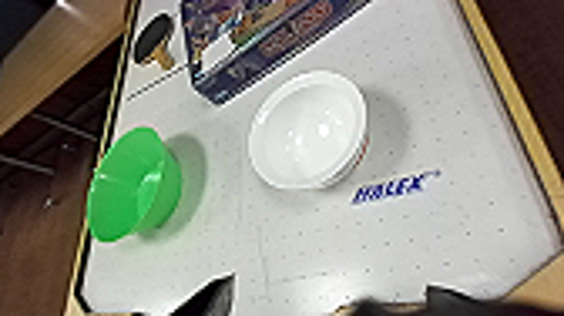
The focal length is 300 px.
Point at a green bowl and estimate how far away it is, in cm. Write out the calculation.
Location: (135, 183)
Endpoints: (134, 129), (134, 230)
Apparent size = 230 − 129 = 101 px
True size ≈ 18.7 cm
Depth = focal length × true size / apparent size = 300 × 18.7 / 101 = 55.5 cm
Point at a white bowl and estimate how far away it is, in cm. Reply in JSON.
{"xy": [307, 136], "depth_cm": 40.5}
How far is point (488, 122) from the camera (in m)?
0.305
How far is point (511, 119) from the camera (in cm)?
28.9
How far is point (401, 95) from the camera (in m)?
0.366
